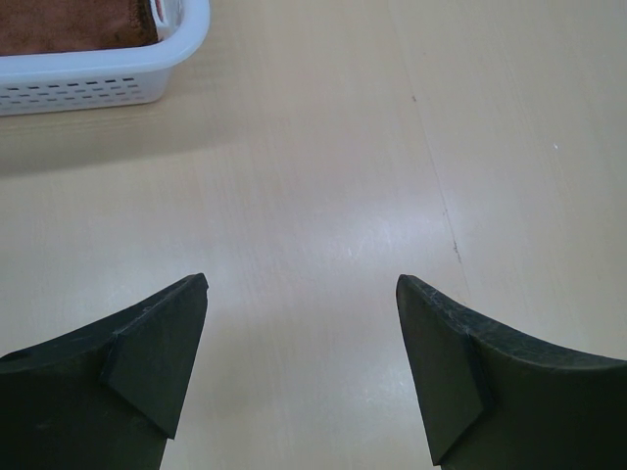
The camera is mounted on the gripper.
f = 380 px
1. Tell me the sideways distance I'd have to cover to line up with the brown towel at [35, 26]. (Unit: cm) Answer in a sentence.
Measured left/right from the fingertips, the brown towel at [35, 26] sits 17.6 cm left.
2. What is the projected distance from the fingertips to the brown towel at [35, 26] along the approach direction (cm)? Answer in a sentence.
The fingertips would draw even with the brown towel at [35, 26] after a forward move of 18.3 cm.
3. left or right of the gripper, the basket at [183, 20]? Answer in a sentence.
To grasp the basket at [183, 20], the jaws have to slide left.
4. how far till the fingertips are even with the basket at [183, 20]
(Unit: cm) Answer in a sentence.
In the gripper's forward direction, the gap from the tips to the basket at [183, 20] measures 14.1 cm.
